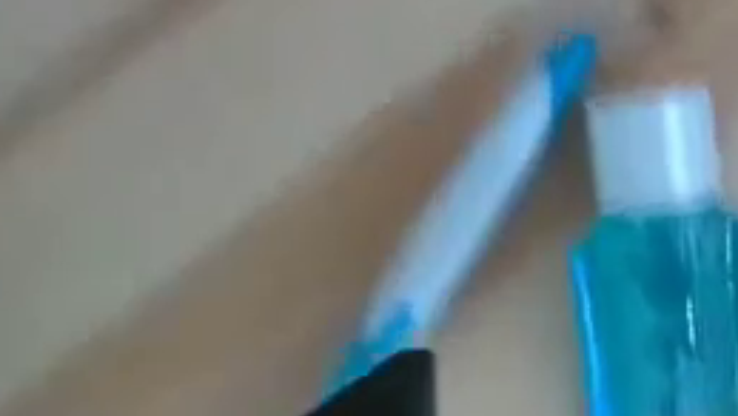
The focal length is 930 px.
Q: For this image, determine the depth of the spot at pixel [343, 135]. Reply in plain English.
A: The scene depth at the spot at pixel [343, 135] is 18.2 centimetres.
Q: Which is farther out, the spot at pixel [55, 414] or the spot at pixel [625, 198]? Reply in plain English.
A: For the spot at pixel [55, 414] versus the spot at pixel [625, 198], the deeper object is the spot at pixel [55, 414].
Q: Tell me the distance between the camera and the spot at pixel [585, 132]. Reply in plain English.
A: The range from the camera to the spot at pixel [585, 132] is 17.6 centimetres.
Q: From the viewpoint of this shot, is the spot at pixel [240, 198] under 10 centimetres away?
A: no
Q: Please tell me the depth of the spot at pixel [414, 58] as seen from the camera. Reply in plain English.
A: The camera sees the spot at pixel [414, 58] at a depth of 17.9 centimetres.
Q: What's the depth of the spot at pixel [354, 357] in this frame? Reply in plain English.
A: From the look of it, the spot at pixel [354, 357] is 17.6 centimetres from the camera.
